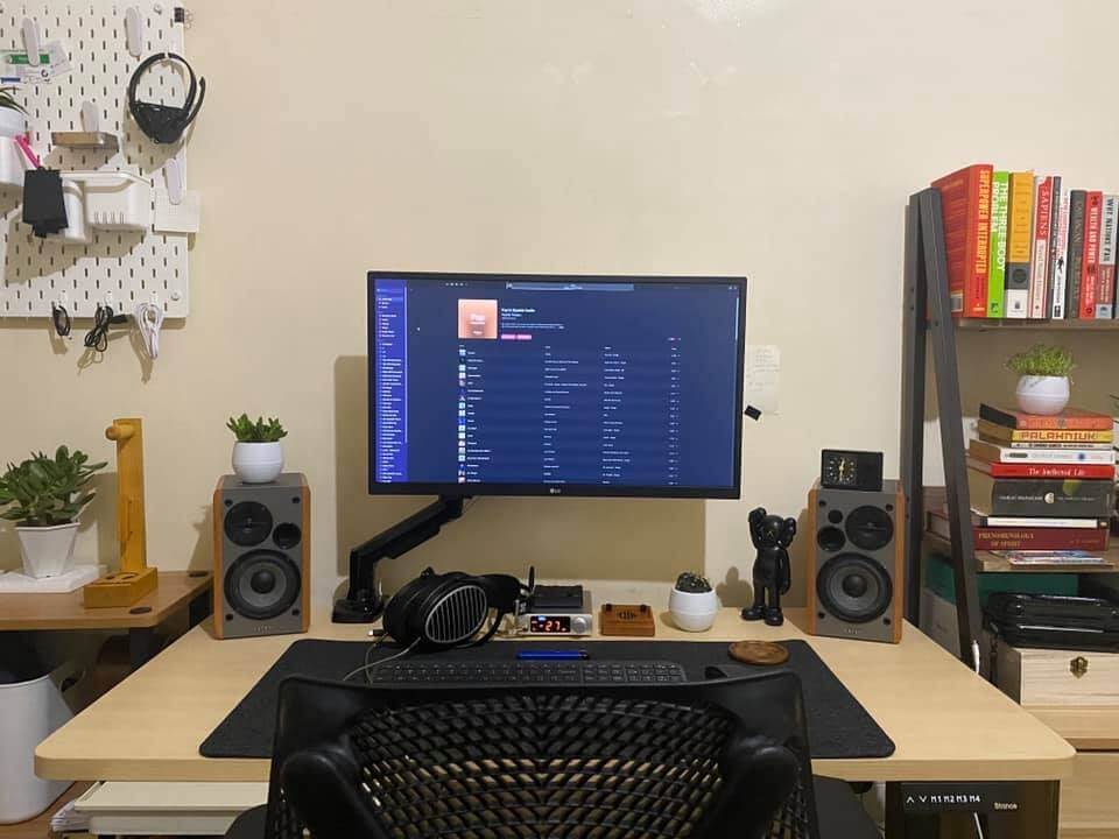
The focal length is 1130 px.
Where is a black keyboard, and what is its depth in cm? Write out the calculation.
Position in the image: (528, 671)
Endpoints: (367, 671), (687, 678)
Size in the image = sqrt((687 - 367)^2 + (678 - 671)^2) = 320 px
True size: about 42.5 cm
Distance from the camera = focal length * true size / size in the image = 1130 * 42.5 / 320 = 150.1 cm
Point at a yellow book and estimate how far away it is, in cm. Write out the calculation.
Position in the image: (1019, 244)
Endpoints: (1015, 317), (1021, 173)
Size in the image = sqrt((1021 - 1015)^2 + (317 - 173)^2) = 144 px
True size: about 22.4 cm
Distance from the camera = focal length * true size / size in the image = 1130 * 22.4 / 144 = 175.8 cm
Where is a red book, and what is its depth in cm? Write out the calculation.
Position in the image: (1027, 536)
Endpoints: (929, 529), (1106, 541)
Size in the image = sqrt((1106 - 929)^2 + (541 - 529)^2) = 177 px
True size: about 27.3 cm
Distance from the camera = focal length * true size / size in the image = 1130 * 27.3 / 177 = 174.3 cm
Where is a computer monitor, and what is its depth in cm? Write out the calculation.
Position in the image: (554, 383)
Endpoints: (372, 380), (739, 387)
Size in the image = sqrt((739 - 372)^2 + (387 - 380)^2) = 367 px
True size: about 56.4 cm
Distance from the camera = focal length * true size / size in the image = 1130 * 56.4 / 367 = 173.7 cm
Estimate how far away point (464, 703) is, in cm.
97.6
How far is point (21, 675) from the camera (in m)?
1.69
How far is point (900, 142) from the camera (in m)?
1.88
